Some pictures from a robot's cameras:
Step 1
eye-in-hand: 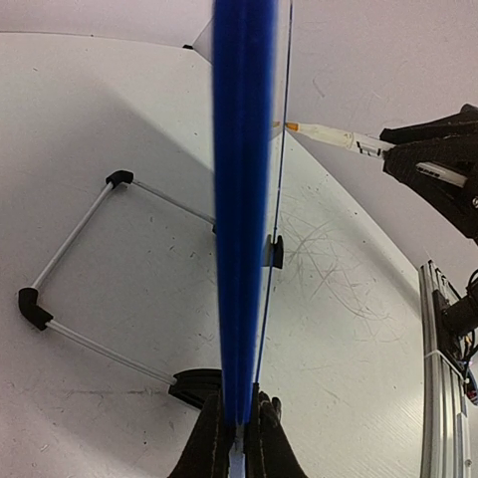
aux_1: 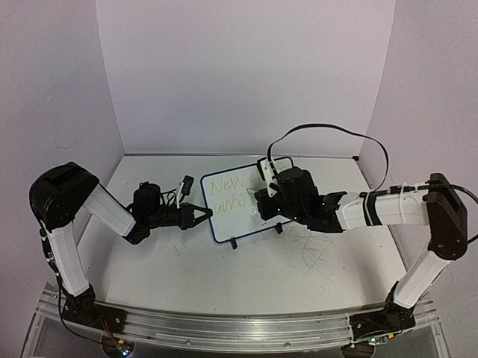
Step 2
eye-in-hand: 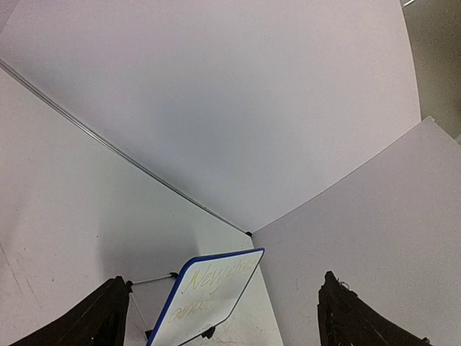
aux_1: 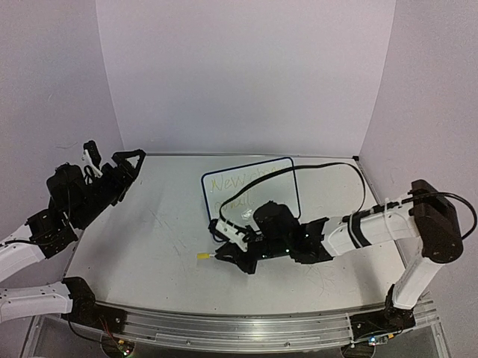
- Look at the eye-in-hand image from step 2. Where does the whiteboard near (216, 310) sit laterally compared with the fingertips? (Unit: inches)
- I'd say 0.7 inches left.
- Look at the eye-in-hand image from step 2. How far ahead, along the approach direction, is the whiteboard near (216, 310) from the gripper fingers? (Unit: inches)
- About 8.3 inches, forward only.
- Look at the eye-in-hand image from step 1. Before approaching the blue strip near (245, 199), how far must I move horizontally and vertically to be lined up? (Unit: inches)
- Slide 0.0 inches right and 2.9 inches up.
